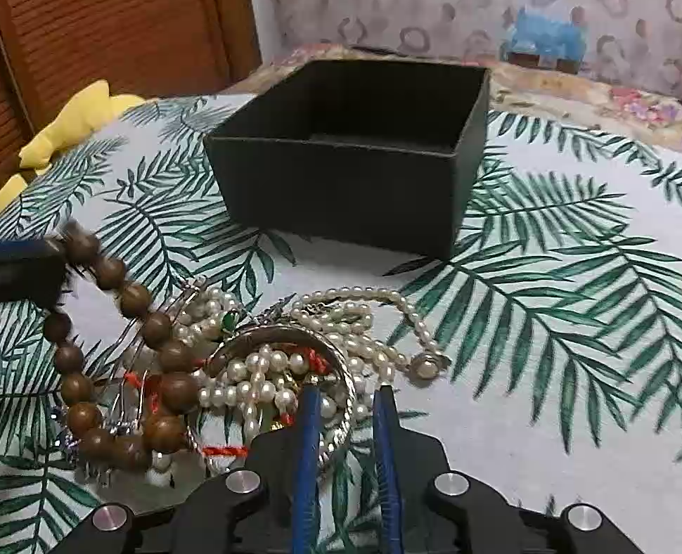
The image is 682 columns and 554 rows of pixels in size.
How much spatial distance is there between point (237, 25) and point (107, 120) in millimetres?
953

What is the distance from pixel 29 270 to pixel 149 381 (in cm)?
6.3

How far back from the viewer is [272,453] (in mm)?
86

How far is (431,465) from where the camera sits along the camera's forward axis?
8.2cm

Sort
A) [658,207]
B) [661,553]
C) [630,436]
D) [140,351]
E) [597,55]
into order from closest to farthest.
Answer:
[661,553] < [630,436] < [140,351] < [658,207] < [597,55]

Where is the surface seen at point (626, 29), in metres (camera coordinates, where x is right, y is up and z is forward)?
(1.252, 1.112, 1.371)

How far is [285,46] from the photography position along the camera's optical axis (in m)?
2.200

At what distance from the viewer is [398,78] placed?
0.268 m

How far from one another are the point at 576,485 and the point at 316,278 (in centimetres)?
14.5

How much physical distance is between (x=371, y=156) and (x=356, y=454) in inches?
4.63

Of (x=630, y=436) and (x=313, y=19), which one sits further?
(x=313, y=19)

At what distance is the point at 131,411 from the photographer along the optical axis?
0.487 ft

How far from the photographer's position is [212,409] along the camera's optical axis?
16.1cm

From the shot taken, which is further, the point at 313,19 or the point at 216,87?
the point at 313,19

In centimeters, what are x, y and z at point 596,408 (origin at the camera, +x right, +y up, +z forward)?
(9.7, -4.9, 13.8)

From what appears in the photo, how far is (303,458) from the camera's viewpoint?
0.273ft

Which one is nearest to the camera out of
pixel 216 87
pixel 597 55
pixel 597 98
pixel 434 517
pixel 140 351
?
pixel 434 517

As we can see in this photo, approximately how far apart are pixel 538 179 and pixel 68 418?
0.274 m

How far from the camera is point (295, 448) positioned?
0.284ft

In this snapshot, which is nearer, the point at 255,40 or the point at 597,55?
the point at 597,55

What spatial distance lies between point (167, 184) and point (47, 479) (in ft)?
0.729

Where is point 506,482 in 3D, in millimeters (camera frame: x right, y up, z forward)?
(55, -68, 125)

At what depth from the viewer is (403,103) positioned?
277 mm
